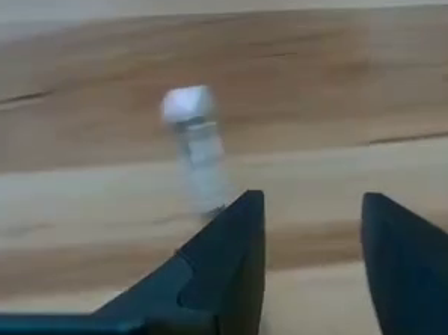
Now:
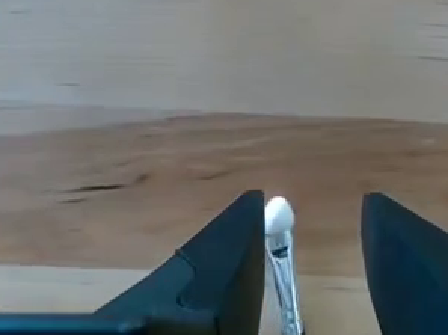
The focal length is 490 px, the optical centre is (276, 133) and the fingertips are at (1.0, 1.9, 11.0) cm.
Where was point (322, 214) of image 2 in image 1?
[227, 100]
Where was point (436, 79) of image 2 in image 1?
out of view
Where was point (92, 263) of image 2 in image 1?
[29, 170]
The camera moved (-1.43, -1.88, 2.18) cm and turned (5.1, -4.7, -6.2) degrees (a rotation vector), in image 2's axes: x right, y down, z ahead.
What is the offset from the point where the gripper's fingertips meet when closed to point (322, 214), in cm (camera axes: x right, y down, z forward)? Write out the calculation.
Match in image 1: (227, 100)
Lens distortion: small
With the camera's turn undone = (227, 100) rotated by (-5.1, 4.7, 6.2) degrees = (269, 141)
Disparity in y = 141 - 214 = -73 px
Pixels from centre = 141 - 133 = 8 px
Depth = (focal length · move down - pixels from centre · move ahead) / disparity = (490 · (-1.88) - 8 · 2.18) / (-73) = (-921.2 - 17.44) / (-73) = -938.64 / (-73) = 12.9 cm
Right of the camera = (x - centre x) · depth / focal length = (322 - 276) · 12.9 / 490 = 1.2 cm
Down from the camera = (y - centre y) · depth / focal length = (214 - 133) · 12.9 / 490 = 2.1 cm
From the fingertips = (right, down, depth) - fingertips = (1.2, 2.1, 12.9) - (1.0, 1.9, 11.0) = (0.2, 0.2, 1.9) cm
Between the fingers? no
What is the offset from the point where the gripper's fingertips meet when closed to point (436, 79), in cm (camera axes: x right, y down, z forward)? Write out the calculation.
Match in image 1: out of view, so can't triangulate
Estimated depth ≈ 12.1 cm
Right of the camera = (x - centre x) · depth / focal length = (436 - 276) · 12.1 / 490 = 4.0 cm
Down from the camera = (y - centre y) · depth / focal length = (79 - 133) · 12.1 / 490 = -1.3 cm
From the fingertips = (right, down, depth) - fingertips = (4.0, -1.3, 12.1) - (1.0, 1.9, 11.0) = (3.0, -3.2, 1.1) cm
Between the fingers? no
